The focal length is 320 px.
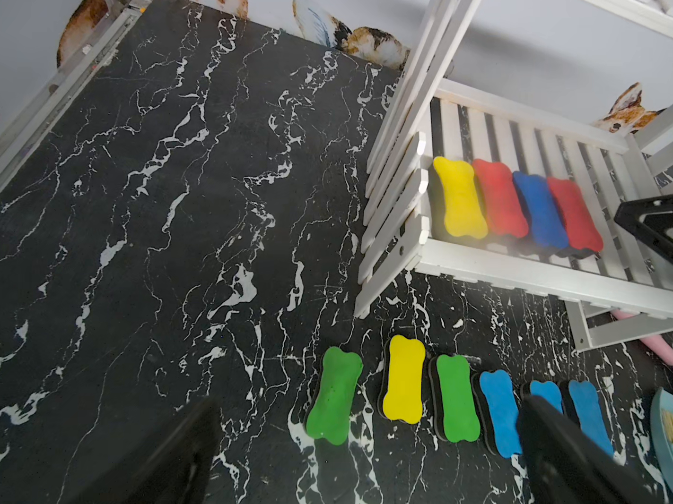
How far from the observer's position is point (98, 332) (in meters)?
0.301

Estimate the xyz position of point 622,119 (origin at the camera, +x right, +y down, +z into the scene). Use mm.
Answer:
(566, -244, 555)

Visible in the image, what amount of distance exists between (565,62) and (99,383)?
0.741 metres

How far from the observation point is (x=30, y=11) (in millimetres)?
407

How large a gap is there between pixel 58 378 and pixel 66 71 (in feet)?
1.303

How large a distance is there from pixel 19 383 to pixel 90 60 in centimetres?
37.5

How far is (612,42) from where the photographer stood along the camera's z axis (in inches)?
17.82

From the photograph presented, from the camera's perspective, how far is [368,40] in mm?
531

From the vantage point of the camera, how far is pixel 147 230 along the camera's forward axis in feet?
1.131

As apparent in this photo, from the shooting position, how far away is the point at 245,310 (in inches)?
12.92

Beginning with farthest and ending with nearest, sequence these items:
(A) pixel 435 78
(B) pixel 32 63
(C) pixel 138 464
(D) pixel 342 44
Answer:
1. (D) pixel 342 44
2. (B) pixel 32 63
3. (A) pixel 435 78
4. (C) pixel 138 464

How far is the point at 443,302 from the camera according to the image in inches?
14.49

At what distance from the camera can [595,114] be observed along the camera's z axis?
0.559 m

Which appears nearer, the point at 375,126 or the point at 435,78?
the point at 435,78

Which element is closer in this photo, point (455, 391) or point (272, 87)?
point (455, 391)

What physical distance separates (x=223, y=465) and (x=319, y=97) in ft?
1.412

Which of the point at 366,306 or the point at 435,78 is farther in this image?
the point at 366,306

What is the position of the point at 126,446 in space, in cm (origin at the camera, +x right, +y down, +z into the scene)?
(-15.9, 14.0, 27.2)

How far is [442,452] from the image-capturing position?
30.5 centimetres

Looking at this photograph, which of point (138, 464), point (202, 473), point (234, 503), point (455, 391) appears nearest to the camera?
point (138, 464)

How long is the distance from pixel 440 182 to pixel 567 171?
17.5cm

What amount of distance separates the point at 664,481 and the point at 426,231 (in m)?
0.417

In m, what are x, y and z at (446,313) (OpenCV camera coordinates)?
(0.130, 0.067, 0.363)
